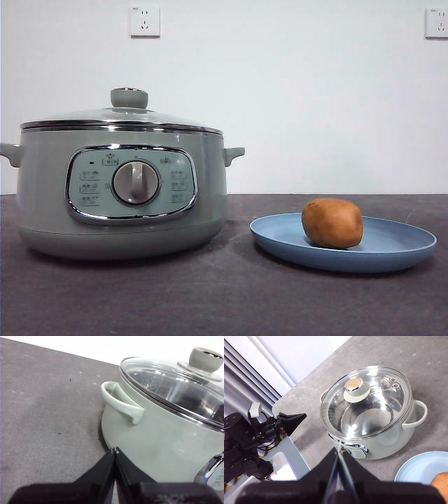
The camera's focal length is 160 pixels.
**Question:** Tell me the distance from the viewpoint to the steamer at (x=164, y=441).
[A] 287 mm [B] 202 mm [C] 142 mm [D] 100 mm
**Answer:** B

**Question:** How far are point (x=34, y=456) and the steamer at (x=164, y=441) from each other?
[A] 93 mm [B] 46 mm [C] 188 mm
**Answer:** C

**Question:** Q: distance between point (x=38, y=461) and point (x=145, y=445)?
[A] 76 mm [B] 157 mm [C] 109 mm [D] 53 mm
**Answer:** B

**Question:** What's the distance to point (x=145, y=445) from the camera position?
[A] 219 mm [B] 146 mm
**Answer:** A

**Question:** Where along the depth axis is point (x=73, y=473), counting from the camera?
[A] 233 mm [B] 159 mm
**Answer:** A

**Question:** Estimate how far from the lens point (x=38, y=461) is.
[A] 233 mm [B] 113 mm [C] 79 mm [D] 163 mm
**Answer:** A

